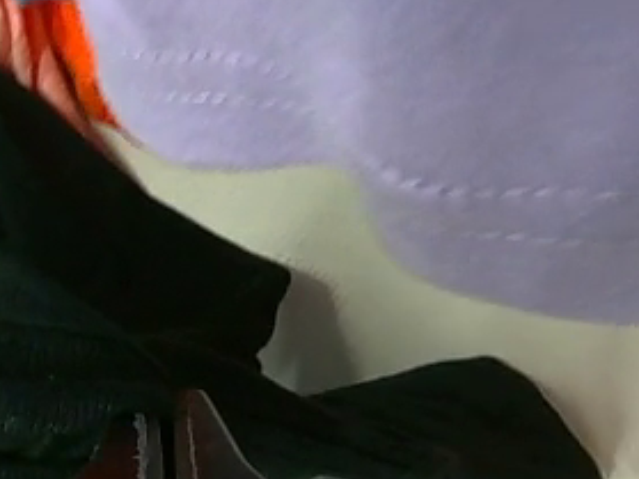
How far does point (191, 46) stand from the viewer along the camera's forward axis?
0.10 m

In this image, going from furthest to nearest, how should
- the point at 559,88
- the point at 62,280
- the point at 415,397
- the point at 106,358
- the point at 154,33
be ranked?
1. the point at 62,280
2. the point at 415,397
3. the point at 106,358
4. the point at 154,33
5. the point at 559,88

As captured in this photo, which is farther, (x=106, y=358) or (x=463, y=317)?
(x=463, y=317)

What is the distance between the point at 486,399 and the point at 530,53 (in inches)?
11.34

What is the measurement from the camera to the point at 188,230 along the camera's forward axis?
0.42 meters

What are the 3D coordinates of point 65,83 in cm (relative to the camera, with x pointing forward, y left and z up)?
(42.8, 12.4, 7.6)

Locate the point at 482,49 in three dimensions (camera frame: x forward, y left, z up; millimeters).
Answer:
(79, -13, 16)

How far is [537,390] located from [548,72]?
11.87 inches

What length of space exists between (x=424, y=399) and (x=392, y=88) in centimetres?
27.1

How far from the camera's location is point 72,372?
138 millimetres

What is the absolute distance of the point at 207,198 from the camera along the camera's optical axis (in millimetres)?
426

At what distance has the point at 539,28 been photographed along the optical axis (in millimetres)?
77

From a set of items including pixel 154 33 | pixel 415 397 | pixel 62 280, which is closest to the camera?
pixel 154 33

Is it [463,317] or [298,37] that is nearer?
[298,37]

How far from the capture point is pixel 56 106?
0.43m

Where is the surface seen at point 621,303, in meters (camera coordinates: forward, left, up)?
(0.093, -0.029, -0.006)

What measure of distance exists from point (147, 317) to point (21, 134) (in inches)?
4.23

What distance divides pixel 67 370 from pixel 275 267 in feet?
0.89

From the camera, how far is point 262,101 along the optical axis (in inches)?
4.13

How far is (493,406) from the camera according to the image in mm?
351

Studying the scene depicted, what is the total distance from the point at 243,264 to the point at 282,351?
4.3cm

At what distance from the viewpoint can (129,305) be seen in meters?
0.39

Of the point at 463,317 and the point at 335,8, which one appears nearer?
the point at 335,8
